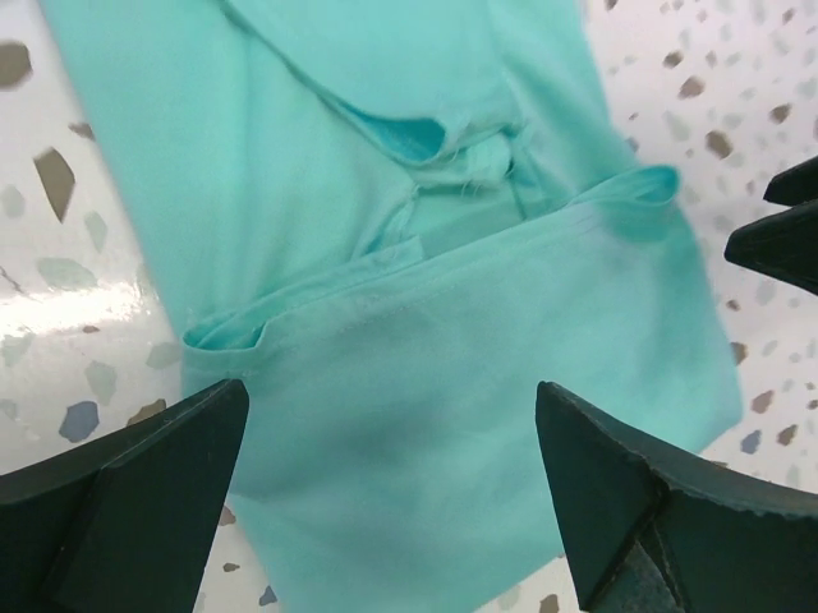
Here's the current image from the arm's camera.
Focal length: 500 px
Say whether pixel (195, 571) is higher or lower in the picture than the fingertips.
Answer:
Lower.
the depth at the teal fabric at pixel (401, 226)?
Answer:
22.0 cm.
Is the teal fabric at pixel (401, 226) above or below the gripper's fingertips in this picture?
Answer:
Above.
